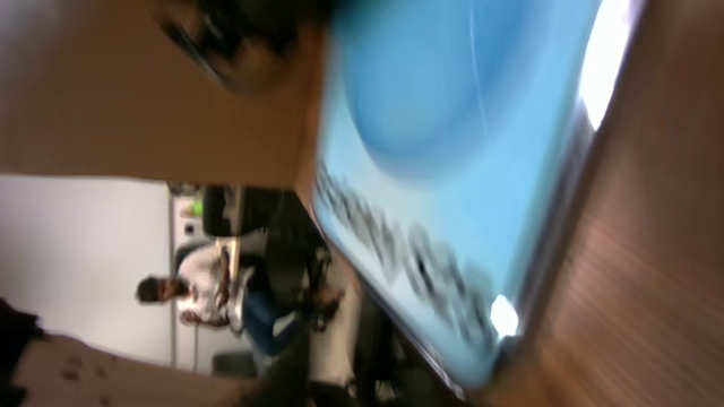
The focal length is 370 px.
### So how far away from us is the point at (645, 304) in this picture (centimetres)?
21.8 centimetres, roughly.

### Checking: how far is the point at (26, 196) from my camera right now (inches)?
About 92.7 inches.

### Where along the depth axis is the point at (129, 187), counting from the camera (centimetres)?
The camera is 255.0 centimetres from the point at (129, 187).

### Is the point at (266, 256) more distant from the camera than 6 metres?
no

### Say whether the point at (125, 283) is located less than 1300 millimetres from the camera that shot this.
no

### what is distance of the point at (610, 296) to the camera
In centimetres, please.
The depth is 23.6 centimetres.

